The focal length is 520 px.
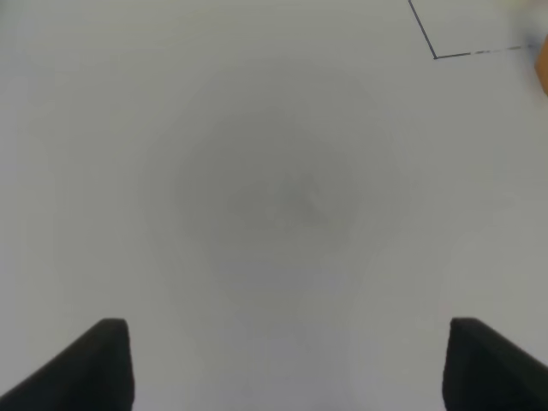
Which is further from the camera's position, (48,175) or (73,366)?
(48,175)

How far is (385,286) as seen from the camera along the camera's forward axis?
253 mm

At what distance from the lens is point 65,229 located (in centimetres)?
27.4

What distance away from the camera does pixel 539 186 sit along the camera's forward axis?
0.925 feet

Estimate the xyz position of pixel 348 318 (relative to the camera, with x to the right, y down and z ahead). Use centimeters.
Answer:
(3.5, 5.4, 24.4)

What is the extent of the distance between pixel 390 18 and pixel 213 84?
0.133m

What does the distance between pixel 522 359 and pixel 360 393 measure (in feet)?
0.474

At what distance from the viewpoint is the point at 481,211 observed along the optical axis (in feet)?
0.899

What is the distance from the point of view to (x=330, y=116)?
0.314 metres

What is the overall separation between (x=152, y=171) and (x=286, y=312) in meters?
0.112

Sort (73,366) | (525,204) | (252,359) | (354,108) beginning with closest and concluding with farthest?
(73,366) < (252,359) < (525,204) < (354,108)

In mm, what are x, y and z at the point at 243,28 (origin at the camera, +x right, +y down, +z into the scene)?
(-20, -121, 362)

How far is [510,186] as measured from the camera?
28.3 centimetres

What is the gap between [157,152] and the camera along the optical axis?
30.2cm

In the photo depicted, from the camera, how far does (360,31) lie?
0.357 metres

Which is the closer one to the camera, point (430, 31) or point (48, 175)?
point (48, 175)

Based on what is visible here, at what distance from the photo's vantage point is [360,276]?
0.256 metres

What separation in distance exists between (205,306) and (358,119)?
144mm

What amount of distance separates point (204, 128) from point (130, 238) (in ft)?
0.268

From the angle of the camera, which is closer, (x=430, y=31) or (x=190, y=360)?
(x=190, y=360)

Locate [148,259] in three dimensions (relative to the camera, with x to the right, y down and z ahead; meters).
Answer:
(-0.063, 0.029, 0.263)

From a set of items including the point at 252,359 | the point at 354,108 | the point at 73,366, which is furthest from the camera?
the point at 354,108

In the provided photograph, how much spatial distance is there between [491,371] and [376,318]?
0.153 metres
